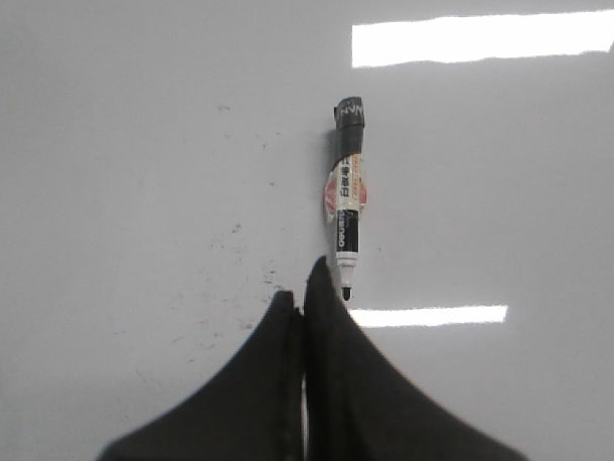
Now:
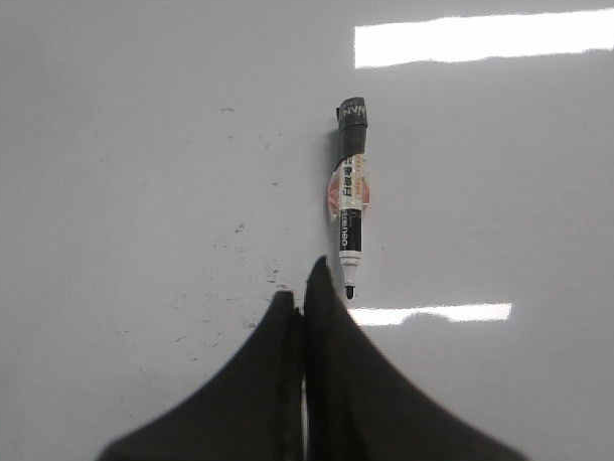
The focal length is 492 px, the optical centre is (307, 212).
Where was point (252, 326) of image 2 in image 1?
[249, 327]
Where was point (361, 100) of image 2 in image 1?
[359, 99]
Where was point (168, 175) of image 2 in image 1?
[164, 175]
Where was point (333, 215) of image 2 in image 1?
[330, 216]
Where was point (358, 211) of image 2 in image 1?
[355, 212]
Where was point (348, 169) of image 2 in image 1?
[346, 169]
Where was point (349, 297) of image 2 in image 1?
[346, 298]
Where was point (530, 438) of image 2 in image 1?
[526, 439]
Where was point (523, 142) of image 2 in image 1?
[521, 143]
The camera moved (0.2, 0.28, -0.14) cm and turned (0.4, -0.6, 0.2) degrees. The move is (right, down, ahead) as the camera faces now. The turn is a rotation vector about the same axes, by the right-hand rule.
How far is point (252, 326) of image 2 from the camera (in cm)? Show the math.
In image 1: (249, 327)
Lens distortion: small
Corrected for the turn = (249, 327) rotated by (-0.4, 0.6, -0.2) degrees = (255, 331)
Disparity in y = 331 − 326 = 5 px, too small to triangulate
Estimated depth ≈ 33.7 cm
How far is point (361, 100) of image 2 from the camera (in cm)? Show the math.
In image 1: (359, 99)
Lens distortion: small
Corrected for the turn = (359, 99) rotated by (-0.4, 0.6, -0.2) degrees = (364, 102)
Disparity in x = 364 − 361 = 3 px, too small to triangulate
Estimated depth ≈ 34.2 cm
